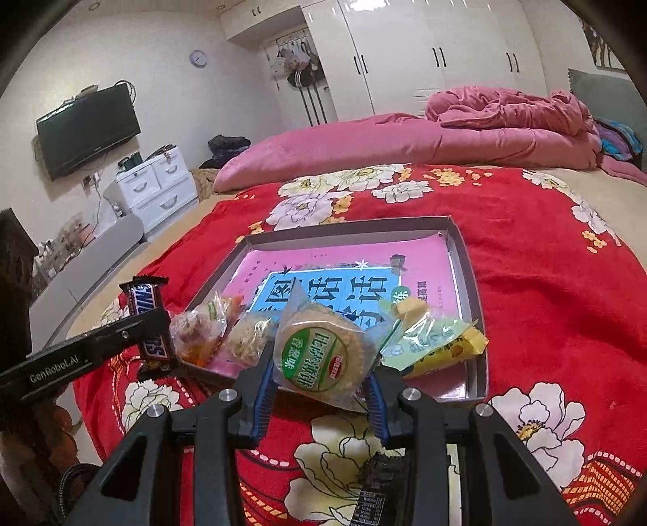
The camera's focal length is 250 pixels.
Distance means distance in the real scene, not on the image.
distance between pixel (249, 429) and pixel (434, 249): 10.4 inches
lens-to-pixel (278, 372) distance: 3.7 inches
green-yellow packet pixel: (440, 344)
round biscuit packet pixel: (319, 356)
